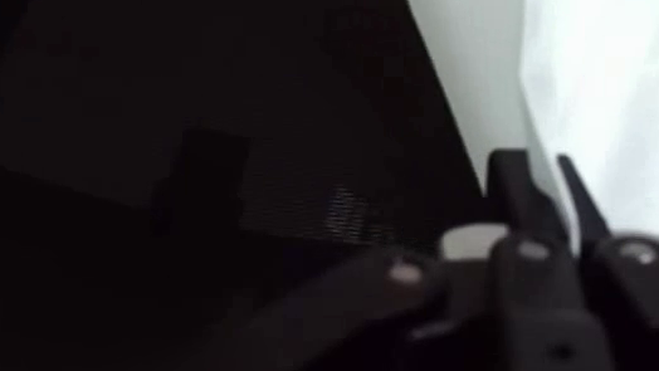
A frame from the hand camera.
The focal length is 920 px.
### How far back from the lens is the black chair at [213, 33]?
It's 790 mm away.

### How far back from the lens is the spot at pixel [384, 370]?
It's 121 mm away.

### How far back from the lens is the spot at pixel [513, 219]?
It's 144 mm away.

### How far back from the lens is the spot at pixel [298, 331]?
It's 109 mm away.

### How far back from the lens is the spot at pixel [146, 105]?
It's 797 mm away.

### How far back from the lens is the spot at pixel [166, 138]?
It's 794 mm away.

